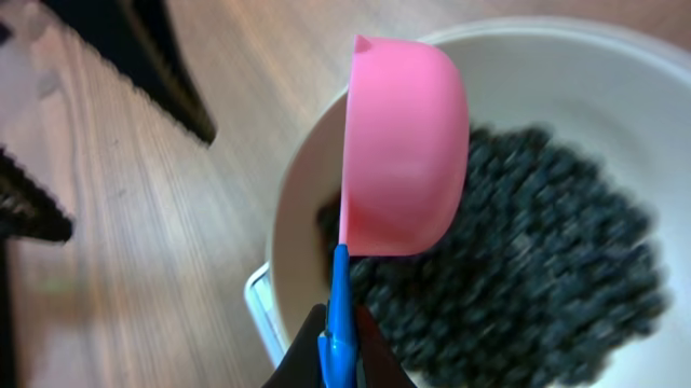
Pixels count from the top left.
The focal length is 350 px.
Query: Is the pink scoop @ 406,116 more than 0.08 m in width? Answer yes or no.
Result: no
Query: How long would the pink scoop @ 406,116 be if I held it up to a ruler, in metres?
Result: 0.069
Query: The pink scoop @ 406,116 — depth, in metres?
Result: 0.101
Query: how far the white bowl @ 577,74 from the pink scoop @ 406,116
In metres, please.
Result: 0.086
Query: Tell me the distance from the viewpoint to the white bowl. In metres, please.
Result: 0.137
